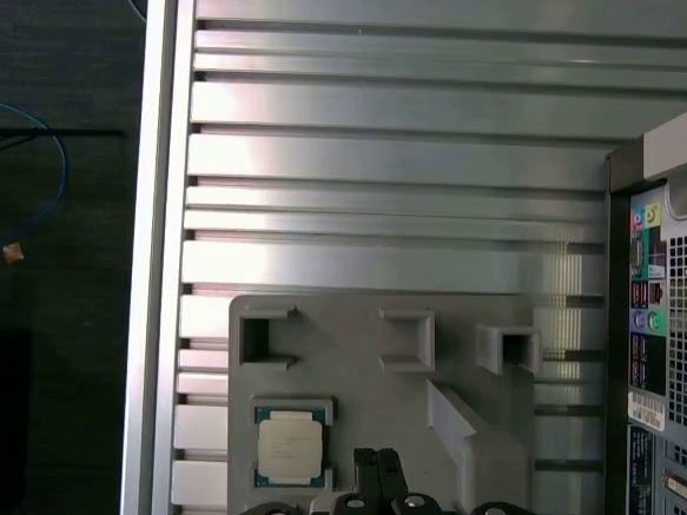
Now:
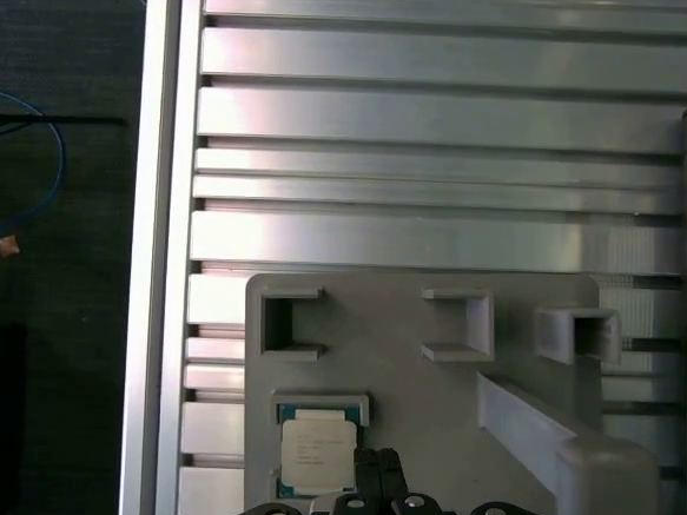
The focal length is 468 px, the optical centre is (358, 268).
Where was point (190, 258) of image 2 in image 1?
[182, 281]
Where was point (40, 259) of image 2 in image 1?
[44, 266]
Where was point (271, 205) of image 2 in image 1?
[253, 235]
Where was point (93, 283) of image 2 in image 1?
[95, 288]
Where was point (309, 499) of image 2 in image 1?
[282, 487]
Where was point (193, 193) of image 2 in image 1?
[184, 226]
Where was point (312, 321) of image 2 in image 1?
[287, 335]
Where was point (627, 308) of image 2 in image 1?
[558, 324]
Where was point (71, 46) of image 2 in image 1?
[73, 61]
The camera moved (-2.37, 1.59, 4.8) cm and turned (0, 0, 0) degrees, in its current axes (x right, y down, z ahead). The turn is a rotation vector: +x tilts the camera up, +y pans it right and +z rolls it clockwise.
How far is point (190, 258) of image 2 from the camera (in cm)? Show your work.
Same point in image 1: (182, 281)
Lens distortion: small
With the camera's turn undone = (182, 281) rotated by (0, 0, 0) degrees = (182, 281)
Shift in y = 281 - 258 = 23 px
Pixels from centre = 281 - 268 = 13 px
Depth = (focal length × move down - pixels from centre × move ahead) / shift = (468 × 1.59 - 13 × 4.8) / 23 = (744.12 - 62.4) / 23 = 681.72 / 23 = 29.6 cm
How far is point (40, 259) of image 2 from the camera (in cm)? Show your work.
Same point in image 1: (44, 266)
Lens distortion: small
With the camera's turn undone = (44, 266) rotated by (0, 0, 0) degrees = (44, 266)
Shift in y = 266 - 259 = 7 px, too small to triangulate
Estimated depth ≈ 116.3 cm
